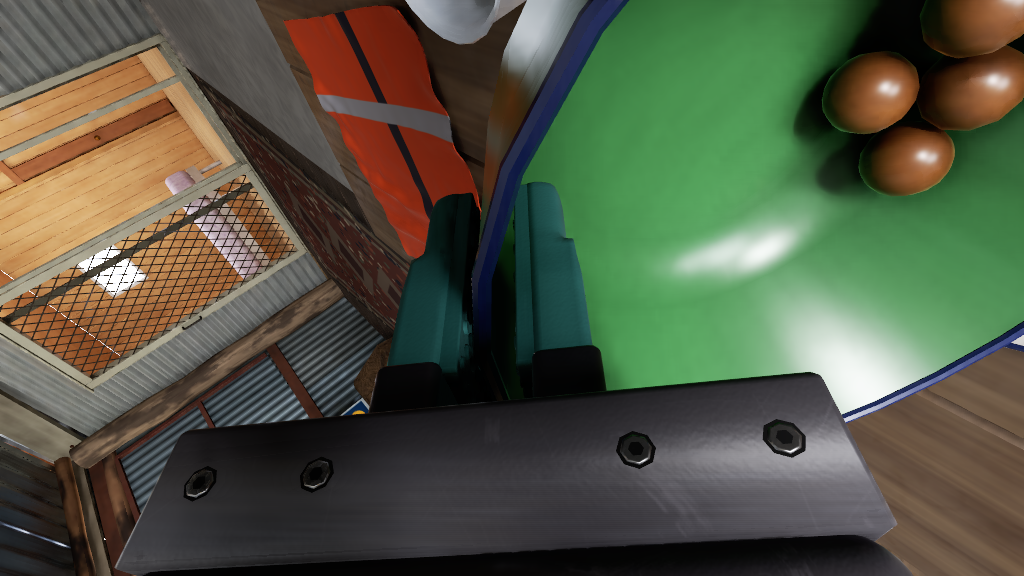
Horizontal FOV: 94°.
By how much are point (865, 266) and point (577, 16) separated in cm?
18.1

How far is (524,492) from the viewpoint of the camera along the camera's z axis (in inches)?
2.34

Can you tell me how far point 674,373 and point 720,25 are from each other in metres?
0.118

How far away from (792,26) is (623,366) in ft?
0.398

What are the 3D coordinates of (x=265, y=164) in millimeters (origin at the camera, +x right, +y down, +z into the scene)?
(-1522, -763, 2959)

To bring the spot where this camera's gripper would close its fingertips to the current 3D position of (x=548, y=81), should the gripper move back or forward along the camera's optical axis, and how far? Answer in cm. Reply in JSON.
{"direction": "back", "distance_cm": 7.1}

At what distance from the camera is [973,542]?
0.353 meters

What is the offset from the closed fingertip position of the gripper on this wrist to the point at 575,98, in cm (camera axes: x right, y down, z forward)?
(2.1, -4.6, 1.6)

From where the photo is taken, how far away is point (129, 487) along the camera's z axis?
11.418ft

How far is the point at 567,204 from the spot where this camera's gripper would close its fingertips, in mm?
51

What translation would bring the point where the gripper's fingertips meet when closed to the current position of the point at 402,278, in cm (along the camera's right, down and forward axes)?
(-45.3, -2.7, 185.6)

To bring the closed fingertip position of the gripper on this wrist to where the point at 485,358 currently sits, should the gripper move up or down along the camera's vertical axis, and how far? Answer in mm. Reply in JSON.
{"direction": "down", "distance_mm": 26}

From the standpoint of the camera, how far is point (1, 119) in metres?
4.795

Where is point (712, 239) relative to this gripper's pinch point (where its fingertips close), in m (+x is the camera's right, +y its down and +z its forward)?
(0.085, -0.008, 0.070)

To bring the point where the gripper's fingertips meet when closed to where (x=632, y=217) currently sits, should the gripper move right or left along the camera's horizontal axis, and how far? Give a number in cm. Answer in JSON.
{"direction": "right", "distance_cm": 4.8}

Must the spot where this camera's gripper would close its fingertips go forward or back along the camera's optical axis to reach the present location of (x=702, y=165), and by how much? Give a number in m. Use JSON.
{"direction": "forward", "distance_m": 0.046}

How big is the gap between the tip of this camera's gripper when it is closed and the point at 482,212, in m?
0.039

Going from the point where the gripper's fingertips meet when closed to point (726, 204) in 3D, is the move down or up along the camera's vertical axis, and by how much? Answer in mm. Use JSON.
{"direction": "up", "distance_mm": 22}

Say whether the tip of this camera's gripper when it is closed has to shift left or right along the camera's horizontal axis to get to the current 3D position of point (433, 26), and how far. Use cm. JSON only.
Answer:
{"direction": "left", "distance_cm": 4.2}

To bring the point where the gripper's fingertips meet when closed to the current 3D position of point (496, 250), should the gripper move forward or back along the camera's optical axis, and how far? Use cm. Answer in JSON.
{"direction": "back", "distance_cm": 5.5}
